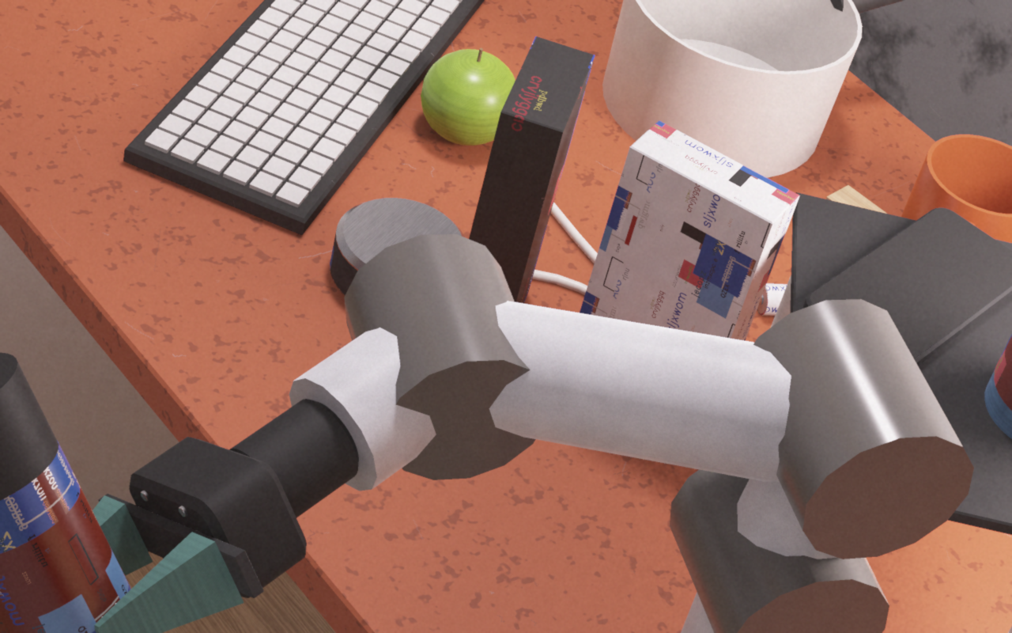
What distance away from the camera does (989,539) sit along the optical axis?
134.4 cm

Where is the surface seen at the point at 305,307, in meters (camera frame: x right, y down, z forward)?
(-0.125, -0.006, 1.374)

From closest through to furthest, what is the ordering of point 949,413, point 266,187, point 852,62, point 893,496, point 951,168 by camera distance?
point 893,496
point 949,413
point 266,187
point 951,168
point 852,62

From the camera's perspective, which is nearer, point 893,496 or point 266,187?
point 893,496

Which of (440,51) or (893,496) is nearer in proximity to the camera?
(893,496)

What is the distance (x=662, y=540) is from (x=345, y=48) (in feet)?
1.528

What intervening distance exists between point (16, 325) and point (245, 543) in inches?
45.18

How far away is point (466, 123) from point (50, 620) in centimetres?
66.5

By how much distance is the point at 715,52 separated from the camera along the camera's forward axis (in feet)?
5.485

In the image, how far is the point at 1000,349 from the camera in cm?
122.2

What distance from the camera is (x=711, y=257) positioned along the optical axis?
1.262 m

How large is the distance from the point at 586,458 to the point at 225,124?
1.138ft

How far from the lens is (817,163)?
1599mm

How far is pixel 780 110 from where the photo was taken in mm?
1528

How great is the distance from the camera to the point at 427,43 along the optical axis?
1585 millimetres

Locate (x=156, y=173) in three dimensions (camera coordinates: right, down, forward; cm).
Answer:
(-22.7, -9.3, 143.5)

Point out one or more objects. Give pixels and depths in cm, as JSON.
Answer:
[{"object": "phone", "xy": [928, 280], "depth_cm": 124.1}]

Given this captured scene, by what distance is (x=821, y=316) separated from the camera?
981mm
